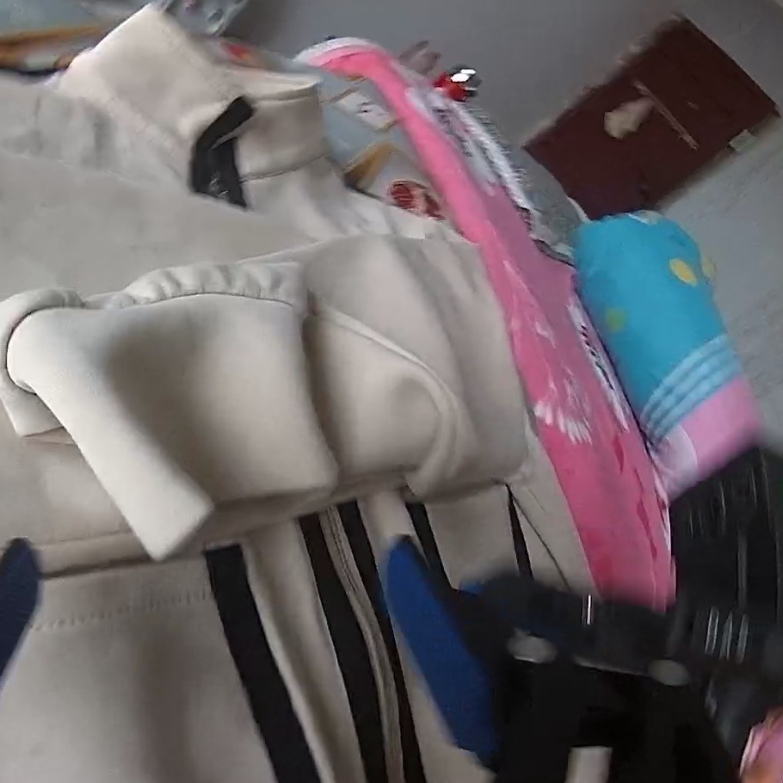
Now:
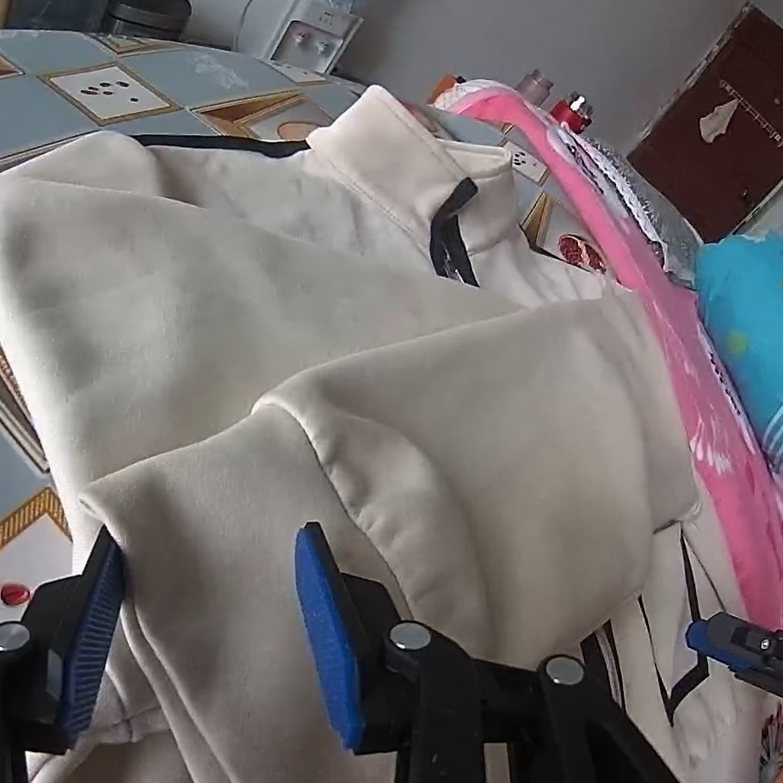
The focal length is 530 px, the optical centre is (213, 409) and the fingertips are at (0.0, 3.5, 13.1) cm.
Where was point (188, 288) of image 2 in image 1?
out of view
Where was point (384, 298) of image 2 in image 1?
[99, 210]
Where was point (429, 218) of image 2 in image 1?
[193, 138]
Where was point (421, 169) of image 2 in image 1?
[186, 88]
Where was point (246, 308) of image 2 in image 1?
out of view
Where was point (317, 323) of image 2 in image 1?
out of view
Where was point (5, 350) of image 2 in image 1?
out of view
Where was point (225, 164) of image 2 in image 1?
out of view
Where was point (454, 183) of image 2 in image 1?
[225, 103]
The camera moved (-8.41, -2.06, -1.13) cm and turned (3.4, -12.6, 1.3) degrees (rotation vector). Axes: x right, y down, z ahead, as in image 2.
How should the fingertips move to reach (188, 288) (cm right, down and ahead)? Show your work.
Same point in image 1: out of view, so can't triangulate
Depth by eye ~ 18.5 cm
Right of the camera = (x - centre x) * depth / focal length = (188 - 213) * 18.5 / 530 = -0.9 cm
Down from the camera = (y - centre y) * depth / focal length = (288 - 409) * 18.5 / 530 = -4.2 cm
From the fingertips = (right, down, depth) - fingertips = (-0.9, -4.2, 18.5) - (0.0, 3.5, 13.1) = (-0.9, -7.7, 5.4) cm
Between the fingers? no
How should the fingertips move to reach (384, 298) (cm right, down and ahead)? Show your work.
Same point in image 1: (99, 210)
Lens distortion: too large to triangulate
Depth by eye ~ 23.5 cm
Right of the camera ~ 8.0 cm
Down from the camera ~ -5.2 cm
From the fingertips = (right, down, depth) - fingertips = (8.0, -5.2, 23.5) - (0.0, 3.5, 13.1) = (8.0, -8.7, 10.4) cm
Between the fingers? no
